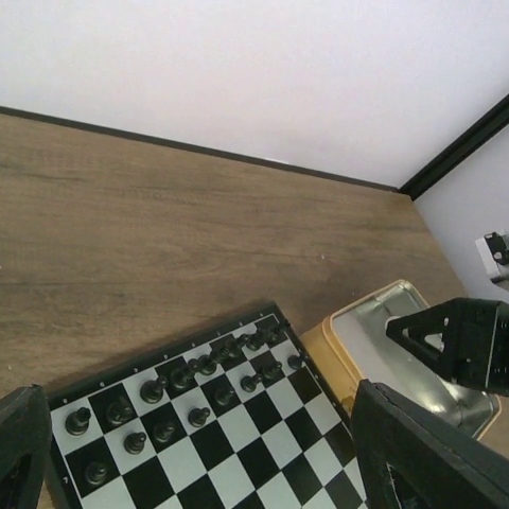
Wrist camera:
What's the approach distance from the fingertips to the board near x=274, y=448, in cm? 19.2
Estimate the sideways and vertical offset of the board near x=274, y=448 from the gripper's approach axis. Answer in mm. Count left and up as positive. (-66, -238)
